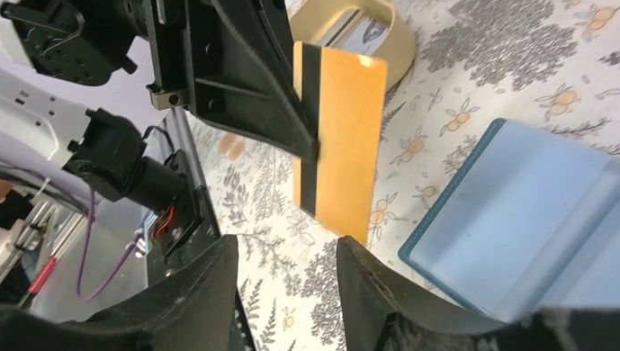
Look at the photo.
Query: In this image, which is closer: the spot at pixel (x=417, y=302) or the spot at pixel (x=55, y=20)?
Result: the spot at pixel (x=417, y=302)
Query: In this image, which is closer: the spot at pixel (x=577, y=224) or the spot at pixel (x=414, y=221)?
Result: the spot at pixel (x=577, y=224)
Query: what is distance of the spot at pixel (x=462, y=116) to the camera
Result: 279 millimetres
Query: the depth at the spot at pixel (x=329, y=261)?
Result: 292 millimetres
